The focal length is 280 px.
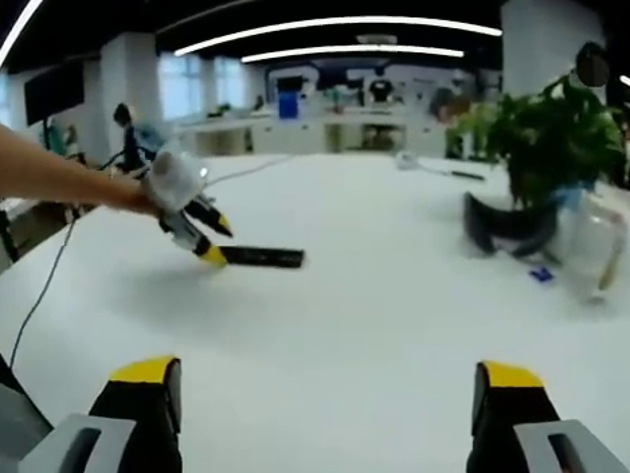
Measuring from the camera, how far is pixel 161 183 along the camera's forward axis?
0.32m

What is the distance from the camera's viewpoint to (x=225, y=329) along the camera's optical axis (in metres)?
0.32

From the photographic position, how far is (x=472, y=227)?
1.373 ft

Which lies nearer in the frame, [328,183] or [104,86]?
[328,183]

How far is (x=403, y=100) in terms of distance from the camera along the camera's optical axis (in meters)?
3.20

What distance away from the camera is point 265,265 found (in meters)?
0.44

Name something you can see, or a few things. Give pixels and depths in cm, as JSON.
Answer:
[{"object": "potted plant", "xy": [537, 156], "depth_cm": 34.8}]

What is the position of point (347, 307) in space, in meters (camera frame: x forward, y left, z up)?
(0.345, -0.040, -0.088)

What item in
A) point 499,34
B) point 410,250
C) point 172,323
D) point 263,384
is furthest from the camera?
point 499,34

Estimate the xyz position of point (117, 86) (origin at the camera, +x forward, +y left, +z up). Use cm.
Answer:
(274.2, 268.7, 197.2)

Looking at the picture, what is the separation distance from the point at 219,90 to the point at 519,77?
424.2cm

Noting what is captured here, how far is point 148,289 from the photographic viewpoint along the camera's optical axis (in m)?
0.39

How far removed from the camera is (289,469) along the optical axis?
0.17 meters

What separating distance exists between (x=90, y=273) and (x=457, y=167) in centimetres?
110.8

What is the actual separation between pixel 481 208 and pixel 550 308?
0.22m

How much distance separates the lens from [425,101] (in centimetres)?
280.5

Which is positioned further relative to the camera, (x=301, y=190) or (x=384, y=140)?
(x=384, y=140)

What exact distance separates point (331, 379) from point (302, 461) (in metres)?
0.09
